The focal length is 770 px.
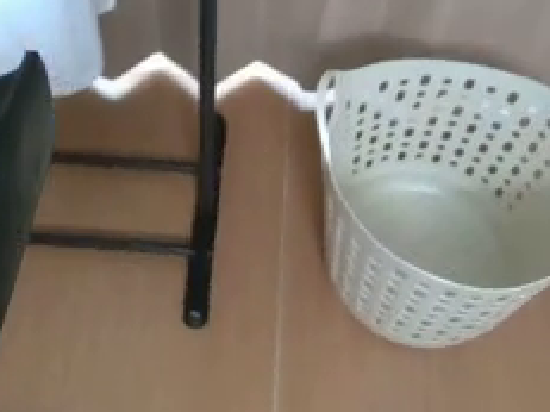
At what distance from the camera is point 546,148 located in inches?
47.19

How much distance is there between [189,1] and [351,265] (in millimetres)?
532

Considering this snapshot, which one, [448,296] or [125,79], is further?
[125,79]

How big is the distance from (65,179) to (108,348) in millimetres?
327

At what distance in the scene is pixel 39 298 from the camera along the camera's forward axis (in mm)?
1250

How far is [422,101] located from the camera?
3.992ft

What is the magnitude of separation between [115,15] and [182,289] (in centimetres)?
49.3

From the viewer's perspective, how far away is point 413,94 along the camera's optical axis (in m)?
1.19

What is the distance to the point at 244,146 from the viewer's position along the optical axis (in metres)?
1.45

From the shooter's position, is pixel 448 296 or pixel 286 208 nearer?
pixel 448 296

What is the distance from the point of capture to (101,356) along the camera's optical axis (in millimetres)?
1204

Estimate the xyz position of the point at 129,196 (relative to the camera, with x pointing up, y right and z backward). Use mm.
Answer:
(19, -254, -1358)

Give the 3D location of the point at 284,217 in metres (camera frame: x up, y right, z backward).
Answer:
(-0.019, 0.018, -1.366)

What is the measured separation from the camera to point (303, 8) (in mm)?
1284

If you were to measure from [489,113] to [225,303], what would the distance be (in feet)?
1.72

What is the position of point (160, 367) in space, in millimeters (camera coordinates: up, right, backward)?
(-244, -173, -1202)

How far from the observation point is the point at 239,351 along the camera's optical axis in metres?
1.23

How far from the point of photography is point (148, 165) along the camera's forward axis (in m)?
1.38

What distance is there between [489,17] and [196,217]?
1.991 ft

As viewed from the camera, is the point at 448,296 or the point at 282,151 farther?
the point at 282,151

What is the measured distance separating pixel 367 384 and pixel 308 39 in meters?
0.59
